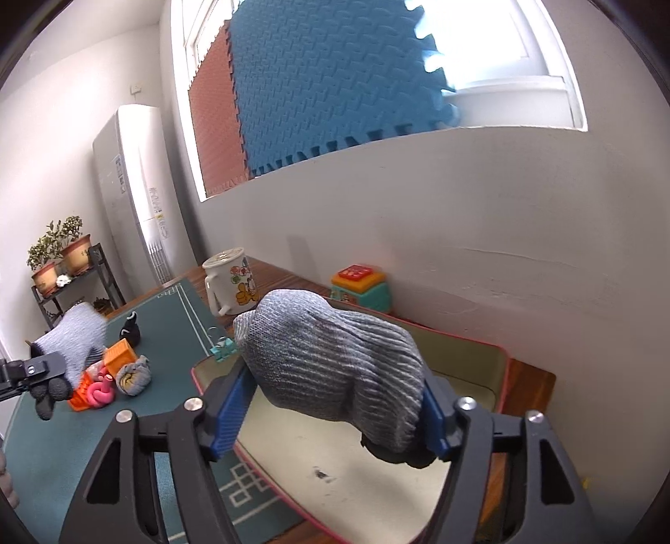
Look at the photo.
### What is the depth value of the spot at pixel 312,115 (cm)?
~35.0 centimeters.

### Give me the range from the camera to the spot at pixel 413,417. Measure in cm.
~7.8 centimeters.

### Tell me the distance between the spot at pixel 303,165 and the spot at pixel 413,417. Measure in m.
~0.377 meters.

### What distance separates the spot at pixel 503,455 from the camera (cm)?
~13.0 centimeters.

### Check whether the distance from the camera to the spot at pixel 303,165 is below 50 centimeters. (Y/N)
Y.

